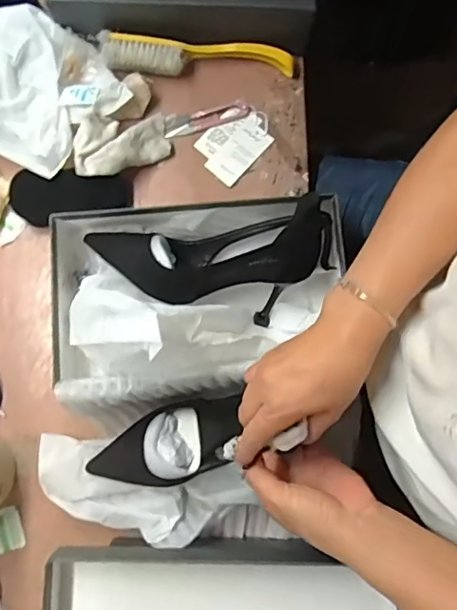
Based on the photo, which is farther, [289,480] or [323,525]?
[289,480]

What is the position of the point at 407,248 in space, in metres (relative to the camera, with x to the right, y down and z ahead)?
(0.129, -0.042, 0.409)

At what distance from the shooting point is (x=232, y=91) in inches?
26.72

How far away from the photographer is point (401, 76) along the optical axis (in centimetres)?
108.8

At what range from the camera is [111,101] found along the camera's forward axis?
2.061 feet

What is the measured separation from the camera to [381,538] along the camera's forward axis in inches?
16.96

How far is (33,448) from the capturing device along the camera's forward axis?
620mm

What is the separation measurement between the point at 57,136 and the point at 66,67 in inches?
3.49

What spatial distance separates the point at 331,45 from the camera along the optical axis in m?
1.082

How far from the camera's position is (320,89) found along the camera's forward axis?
1109 millimetres

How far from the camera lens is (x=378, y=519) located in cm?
44.0

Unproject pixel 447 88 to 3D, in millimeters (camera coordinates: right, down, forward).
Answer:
(434, -432, 1110)

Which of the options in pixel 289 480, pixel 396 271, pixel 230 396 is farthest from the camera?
pixel 230 396

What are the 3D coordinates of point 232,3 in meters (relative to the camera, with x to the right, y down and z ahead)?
(0.004, -0.329, 0.591)

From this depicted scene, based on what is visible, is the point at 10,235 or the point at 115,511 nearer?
the point at 115,511

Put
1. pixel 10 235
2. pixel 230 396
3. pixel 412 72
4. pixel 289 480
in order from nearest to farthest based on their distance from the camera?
pixel 289 480 < pixel 230 396 < pixel 10 235 < pixel 412 72

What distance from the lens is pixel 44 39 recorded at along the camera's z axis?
607mm

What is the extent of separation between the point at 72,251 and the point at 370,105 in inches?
30.69

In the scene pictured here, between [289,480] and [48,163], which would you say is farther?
[48,163]

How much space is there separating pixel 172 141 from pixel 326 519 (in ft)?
1.466

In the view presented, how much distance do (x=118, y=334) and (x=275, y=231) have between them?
0.216 metres

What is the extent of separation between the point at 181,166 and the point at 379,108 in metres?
0.650

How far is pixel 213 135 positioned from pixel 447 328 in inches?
15.46
